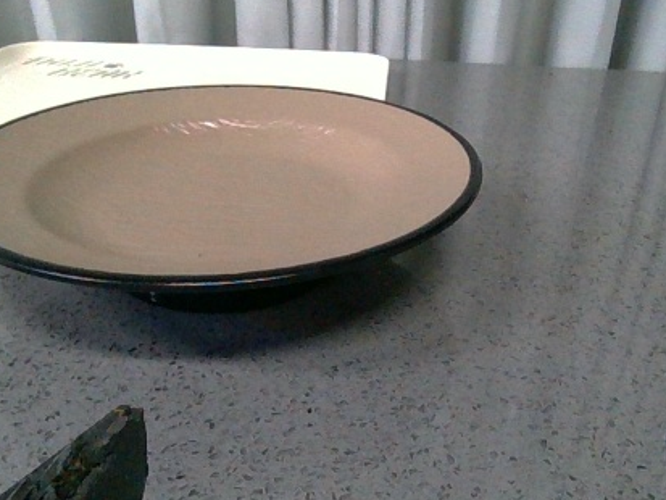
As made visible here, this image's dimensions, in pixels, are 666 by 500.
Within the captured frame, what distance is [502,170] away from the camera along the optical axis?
1.366 ft

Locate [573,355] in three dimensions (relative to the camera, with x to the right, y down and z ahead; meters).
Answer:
(0.091, 0.040, 0.240)

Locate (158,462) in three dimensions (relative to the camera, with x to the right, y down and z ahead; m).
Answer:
(-0.052, 0.064, 0.189)

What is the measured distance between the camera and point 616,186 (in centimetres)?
39.4

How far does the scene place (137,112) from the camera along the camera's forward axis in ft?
1.149

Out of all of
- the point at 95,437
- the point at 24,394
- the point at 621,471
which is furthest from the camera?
the point at 24,394

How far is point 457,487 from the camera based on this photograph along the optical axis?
7.17 inches

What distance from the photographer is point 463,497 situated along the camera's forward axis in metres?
0.179

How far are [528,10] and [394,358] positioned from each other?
0.576 m

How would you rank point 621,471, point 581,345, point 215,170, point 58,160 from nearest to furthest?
point 621,471 → point 581,345 → point 58,160 → point 215,170

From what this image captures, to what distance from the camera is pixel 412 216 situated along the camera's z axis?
0.785 ft

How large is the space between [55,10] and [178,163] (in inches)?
19.09

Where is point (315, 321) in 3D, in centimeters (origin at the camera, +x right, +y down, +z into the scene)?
(-0.7, 2.9, 25.7)

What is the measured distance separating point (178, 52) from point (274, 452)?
59.0cm

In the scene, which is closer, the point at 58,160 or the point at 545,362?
the point at 545,362

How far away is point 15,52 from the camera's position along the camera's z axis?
26.74 inches

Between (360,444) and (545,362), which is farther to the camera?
(545,362)

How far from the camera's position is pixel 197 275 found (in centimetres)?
19.0

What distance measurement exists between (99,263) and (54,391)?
52mm

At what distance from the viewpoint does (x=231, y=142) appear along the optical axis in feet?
1.170

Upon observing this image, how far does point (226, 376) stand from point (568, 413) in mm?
118

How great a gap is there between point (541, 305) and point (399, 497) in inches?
4.92

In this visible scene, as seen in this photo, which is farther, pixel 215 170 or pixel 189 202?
pixel 215 170
